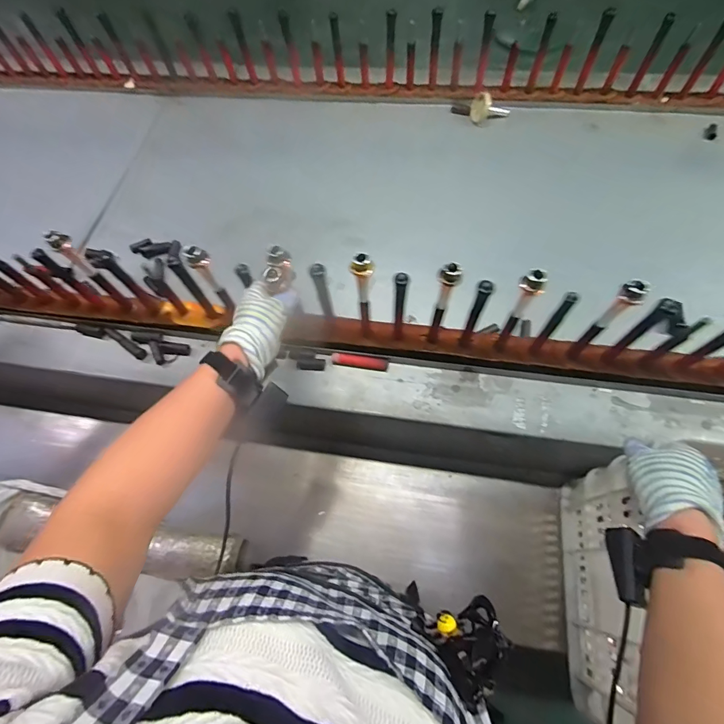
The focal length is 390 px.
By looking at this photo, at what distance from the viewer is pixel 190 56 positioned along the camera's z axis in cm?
96.7

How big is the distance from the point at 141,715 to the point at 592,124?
116.2cm

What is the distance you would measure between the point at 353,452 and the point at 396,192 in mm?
528

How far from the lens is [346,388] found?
0.62 metres

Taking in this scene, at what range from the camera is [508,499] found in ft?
2.31

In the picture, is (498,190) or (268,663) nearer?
(268,663)

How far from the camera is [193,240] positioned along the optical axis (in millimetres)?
772

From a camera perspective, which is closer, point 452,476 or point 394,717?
point 394,717

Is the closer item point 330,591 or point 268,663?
point 268,663

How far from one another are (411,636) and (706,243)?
0.82m

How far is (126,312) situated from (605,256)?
84.9 cm

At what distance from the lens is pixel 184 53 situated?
0.97 metres

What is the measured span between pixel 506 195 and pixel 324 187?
1.208 feet

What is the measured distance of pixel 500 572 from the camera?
2.233 ft

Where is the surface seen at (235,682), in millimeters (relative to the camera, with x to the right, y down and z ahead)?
(-68, 174, 213)

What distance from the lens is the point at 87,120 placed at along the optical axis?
3.385ft

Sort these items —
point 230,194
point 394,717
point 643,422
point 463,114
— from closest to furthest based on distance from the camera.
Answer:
point 394,717
point 643,422
point 230,194
point 463,114

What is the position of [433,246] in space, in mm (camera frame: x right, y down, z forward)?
(142, -228, 778)

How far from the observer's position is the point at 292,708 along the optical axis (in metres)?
0.21

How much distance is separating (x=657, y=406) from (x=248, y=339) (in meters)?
0.62

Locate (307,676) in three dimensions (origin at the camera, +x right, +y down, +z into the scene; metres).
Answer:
(-0.032, 0.186, 0.233)

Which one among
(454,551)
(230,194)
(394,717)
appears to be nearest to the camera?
(394,717)

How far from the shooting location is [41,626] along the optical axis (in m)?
0.24
